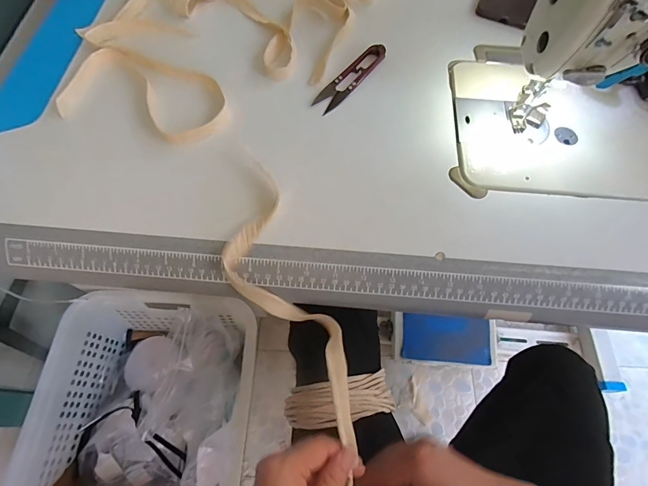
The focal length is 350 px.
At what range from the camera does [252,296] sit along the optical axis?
0.317 m

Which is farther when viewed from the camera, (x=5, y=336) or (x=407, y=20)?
(x=5, y=336)

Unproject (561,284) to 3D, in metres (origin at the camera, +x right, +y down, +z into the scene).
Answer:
(0.207, 0.037, 0.310)

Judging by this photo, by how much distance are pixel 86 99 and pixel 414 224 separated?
371 millimetres

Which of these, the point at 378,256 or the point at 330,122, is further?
the point at 330,122

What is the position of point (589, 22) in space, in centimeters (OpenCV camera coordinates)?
(19.3, -16.0, 25.8)

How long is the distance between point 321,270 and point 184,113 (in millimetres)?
219

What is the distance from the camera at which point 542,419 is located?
574mm

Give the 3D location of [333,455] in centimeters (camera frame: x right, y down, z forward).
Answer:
(0.8, 18.0, 30.0)

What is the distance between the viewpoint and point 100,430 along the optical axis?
31.51 inches

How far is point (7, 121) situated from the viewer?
0.396 meters

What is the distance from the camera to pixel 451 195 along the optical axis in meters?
0.350

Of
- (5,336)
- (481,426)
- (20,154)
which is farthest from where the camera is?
(5,336)

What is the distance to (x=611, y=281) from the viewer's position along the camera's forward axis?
312mm

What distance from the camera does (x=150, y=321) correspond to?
0.920 m

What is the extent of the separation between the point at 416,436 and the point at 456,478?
69.8cm

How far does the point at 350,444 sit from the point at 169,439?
653 millimetres

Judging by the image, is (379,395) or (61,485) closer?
(379,395)

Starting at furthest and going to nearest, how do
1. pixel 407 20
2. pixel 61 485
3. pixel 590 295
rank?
pixel 61 485
pixel 407 20
pixel 590 295

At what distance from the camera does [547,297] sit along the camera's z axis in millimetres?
311

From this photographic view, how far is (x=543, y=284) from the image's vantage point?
1.017 ft

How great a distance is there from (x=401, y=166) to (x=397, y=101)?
83mm

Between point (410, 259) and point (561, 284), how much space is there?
0.433ft
